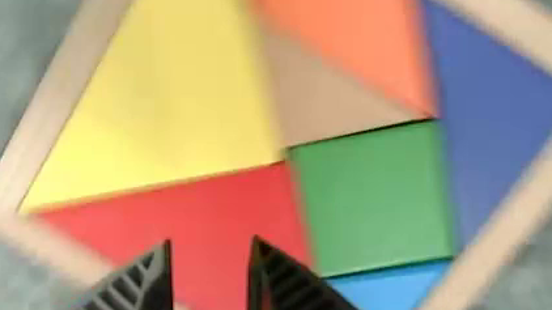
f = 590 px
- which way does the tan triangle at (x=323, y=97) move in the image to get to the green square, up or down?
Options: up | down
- down
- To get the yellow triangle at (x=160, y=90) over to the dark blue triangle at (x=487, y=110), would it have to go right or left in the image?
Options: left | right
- right
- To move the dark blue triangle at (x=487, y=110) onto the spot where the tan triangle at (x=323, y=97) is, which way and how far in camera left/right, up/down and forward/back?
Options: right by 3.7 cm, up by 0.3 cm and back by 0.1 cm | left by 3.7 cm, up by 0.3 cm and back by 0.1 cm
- left by 3.7 cm, up by 0.3 cm and back by 0.1 cm
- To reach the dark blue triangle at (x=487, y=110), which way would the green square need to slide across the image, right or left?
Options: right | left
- right
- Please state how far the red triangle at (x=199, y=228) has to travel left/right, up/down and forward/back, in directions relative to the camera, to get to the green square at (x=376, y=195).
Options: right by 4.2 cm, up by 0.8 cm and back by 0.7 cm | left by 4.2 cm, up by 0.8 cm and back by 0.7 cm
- right by 4.2 cm, up by 0.8 cm and back by 0.7 cm
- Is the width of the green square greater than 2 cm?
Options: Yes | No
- Yes
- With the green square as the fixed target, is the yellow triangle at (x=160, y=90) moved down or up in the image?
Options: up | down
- down
